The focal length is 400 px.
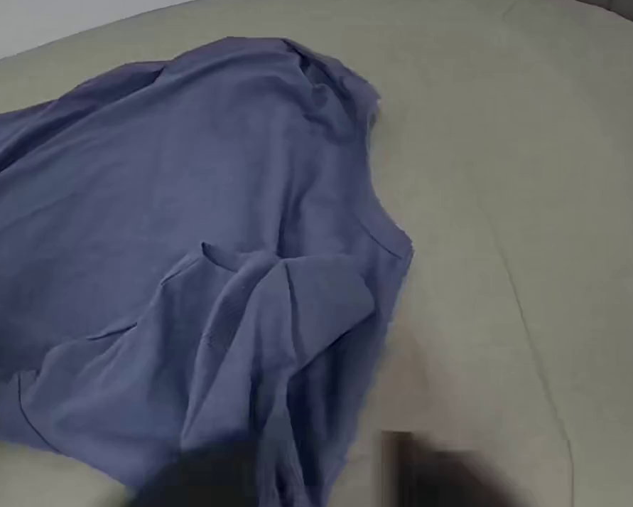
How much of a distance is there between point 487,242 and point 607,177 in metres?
0.14

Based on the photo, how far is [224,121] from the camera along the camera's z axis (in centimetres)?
32.3

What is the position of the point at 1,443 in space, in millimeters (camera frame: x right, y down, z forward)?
(-164, 97, 153)

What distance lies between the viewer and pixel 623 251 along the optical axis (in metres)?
0.22

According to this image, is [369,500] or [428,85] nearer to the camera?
[369,500]

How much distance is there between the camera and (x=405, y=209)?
26.5cm

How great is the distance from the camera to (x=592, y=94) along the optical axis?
0.36m

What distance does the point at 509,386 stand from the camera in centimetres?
17.9

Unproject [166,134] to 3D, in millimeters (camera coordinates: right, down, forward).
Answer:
(-127, -101, 320)

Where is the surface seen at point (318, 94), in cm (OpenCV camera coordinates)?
(0.1, -14.1, 34.0)

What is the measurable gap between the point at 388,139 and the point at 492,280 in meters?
0.15

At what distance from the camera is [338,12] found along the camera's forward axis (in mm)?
612

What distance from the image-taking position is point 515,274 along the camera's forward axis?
0.22 meters

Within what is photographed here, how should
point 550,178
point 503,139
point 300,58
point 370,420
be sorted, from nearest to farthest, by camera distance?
point 370,420
point 550,178
point 503,139
point 300,58

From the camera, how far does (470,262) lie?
0.23 metres

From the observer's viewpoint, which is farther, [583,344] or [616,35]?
[616,35]

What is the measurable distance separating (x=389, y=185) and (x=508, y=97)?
193 millimetres

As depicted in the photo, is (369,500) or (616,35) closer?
(369,500)

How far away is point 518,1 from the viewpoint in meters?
0.64

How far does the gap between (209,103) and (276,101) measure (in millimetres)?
62

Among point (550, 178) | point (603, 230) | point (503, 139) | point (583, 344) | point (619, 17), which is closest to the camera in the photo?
point (583, 344)

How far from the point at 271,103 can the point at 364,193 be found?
132 mm

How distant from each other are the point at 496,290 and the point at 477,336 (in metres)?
0.03
